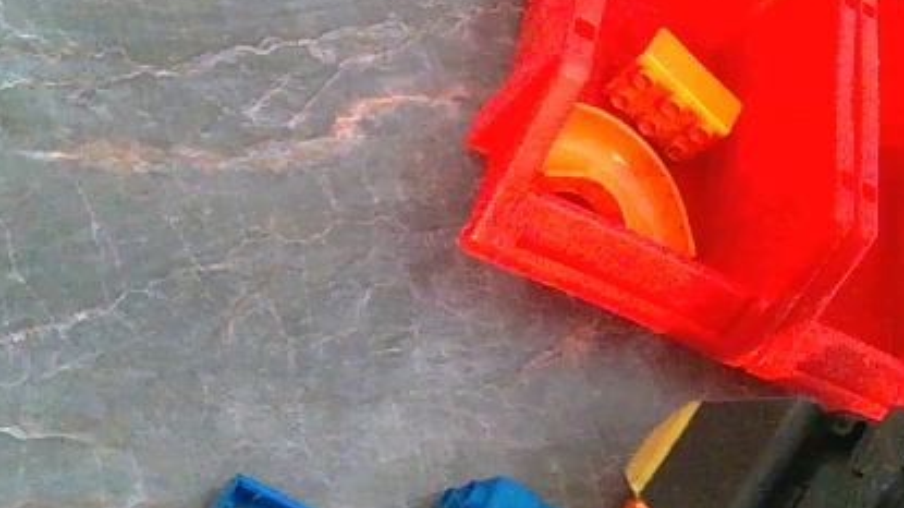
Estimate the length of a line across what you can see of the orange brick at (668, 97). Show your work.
Physical size ≈ 4.7 cm
Edge pixels: (632, 61), (713, 143)
Size in pixels = √((713 − 632)² + (143 − 61)²) = 115 px
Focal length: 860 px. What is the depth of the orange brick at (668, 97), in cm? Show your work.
Depth = focal length × physical size / size in pixels = 860 × 4.7 / 115 = 35.1 cm
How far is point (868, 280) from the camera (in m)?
0.412
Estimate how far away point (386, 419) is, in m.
0.271
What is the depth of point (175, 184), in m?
0.260
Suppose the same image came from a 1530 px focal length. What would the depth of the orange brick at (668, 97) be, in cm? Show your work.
Depth = focal length × physical size / size in pixels = 1530 × 4.7 / 115 = 62.5 cm
